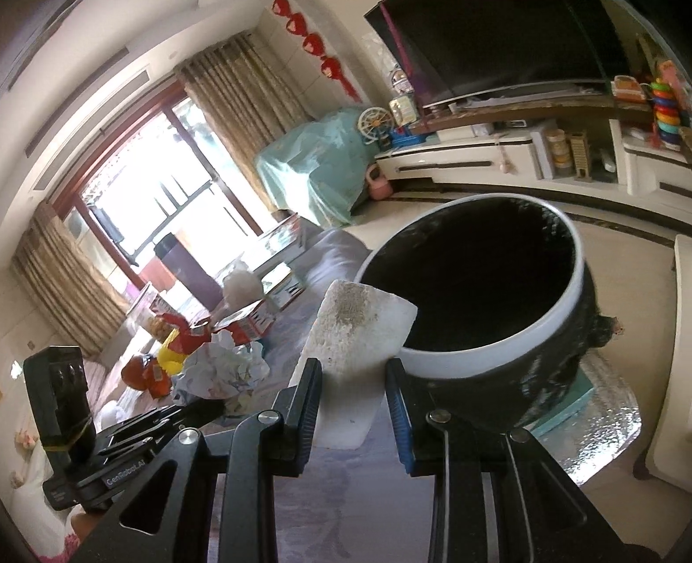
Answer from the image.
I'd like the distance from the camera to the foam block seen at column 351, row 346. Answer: 12.3 centimetres
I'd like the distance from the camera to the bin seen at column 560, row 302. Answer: 11.0 centimetres
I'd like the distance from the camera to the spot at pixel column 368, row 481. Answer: 12.4 centimetres
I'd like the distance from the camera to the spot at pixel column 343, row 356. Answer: 12.2 centimetres
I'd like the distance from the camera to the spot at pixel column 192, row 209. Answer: 282.3 centimetres
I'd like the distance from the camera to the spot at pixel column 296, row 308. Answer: 30.4 centimetres
